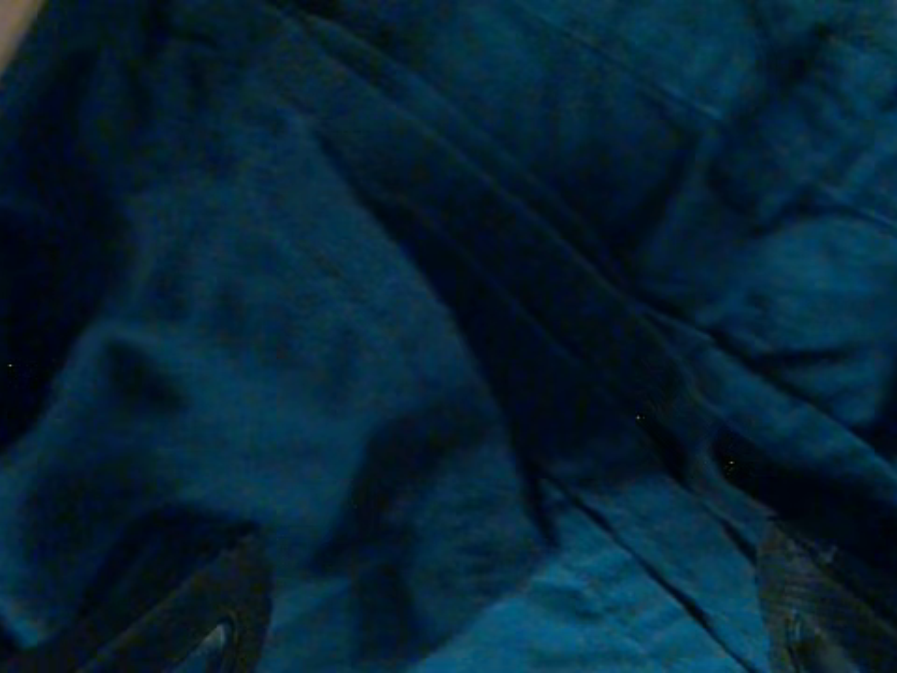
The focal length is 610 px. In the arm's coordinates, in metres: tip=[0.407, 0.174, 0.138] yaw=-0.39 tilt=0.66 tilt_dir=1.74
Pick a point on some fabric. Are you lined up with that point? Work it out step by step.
Fabric: pixel (501, 290)
Where the gripper would land if lowered vertically: (560, 522)
Gap right in the image: about -0.012 m
Gap up in the image: about 0.046 m
Image right, in the arm's axes = (cos(yaw), sin(yaw)) = (cos(-0.39), sin(-0.39)) = (0.925, -0.380)
Image up, in the arm's axes = (-sin(yaw), cos(yaw)) = (0.380, 0.925)
Move = gap right * image right + gap up * image up = -0.012 * (0.925, -0.380) + 0.046 * (0.380, 0.925) = (0.006, 0.047) m
Goal = tip + move = (0.407, 0.174) + (0.006, 0.047) = (0.413, 0.221) m
Length of the move = sqrt(0.006^2 + 0.047^2) = 0.047 m
Lined up (within 0.02 m)? 0.047 >= 0.02, so no
